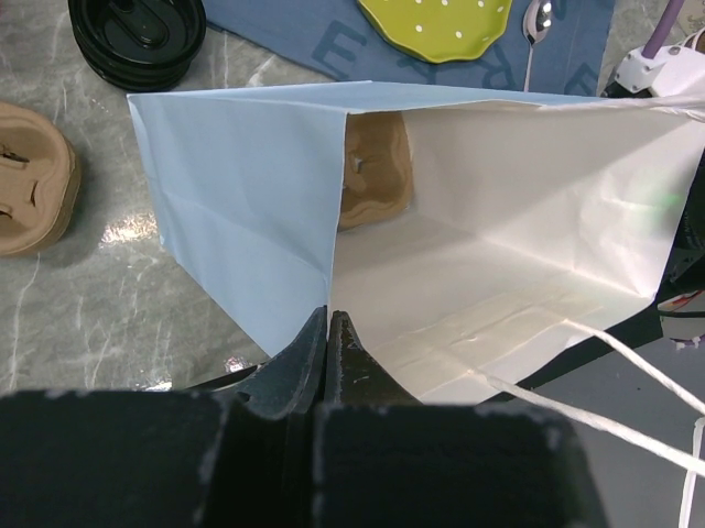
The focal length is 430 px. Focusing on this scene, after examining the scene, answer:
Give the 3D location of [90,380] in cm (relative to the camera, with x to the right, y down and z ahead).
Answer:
(-22.2, 9.7, 36.4)

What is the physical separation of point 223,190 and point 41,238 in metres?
0.206

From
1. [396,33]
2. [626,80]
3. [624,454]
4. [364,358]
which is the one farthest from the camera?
[624,454]

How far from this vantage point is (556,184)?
0.916ft

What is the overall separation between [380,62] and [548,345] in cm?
35.1

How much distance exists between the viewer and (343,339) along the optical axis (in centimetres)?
11.1

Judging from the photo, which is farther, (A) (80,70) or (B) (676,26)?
(B) (676,26)

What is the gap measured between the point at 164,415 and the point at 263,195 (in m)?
0.124

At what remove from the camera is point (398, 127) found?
381 mm

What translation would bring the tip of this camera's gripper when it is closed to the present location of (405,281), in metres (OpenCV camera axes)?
(0.043, -0.008, 0.144)

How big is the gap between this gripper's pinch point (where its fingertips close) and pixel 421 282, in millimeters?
152

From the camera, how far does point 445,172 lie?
1.185ft

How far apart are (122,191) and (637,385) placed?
0.620 metres

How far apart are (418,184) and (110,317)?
29.5 centimetres

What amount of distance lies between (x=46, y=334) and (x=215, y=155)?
287 mm

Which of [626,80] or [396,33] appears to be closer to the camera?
[626,80]

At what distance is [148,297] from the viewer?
0.380 meters

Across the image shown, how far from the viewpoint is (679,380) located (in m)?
0.556

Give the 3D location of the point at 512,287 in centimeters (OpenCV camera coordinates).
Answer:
(10.3, 1.3, 27.4)

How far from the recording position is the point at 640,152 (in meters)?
0.239

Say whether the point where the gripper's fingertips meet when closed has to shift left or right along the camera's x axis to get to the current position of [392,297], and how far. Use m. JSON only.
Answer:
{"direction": "right", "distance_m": 0.032}

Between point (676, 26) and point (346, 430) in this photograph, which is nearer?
point (346, 430)

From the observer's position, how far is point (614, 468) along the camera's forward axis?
518mm

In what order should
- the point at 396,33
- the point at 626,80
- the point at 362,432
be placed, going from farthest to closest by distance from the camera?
the point at 396,33 > the point at 626,80 > the point at 362,432

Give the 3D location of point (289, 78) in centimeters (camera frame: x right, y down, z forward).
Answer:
(-6.1, -18.6, 42.5)

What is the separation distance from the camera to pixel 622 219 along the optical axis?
255 millimetres

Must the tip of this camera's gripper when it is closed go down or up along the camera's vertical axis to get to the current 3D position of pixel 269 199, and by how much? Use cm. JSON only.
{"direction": "up", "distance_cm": 4.1}
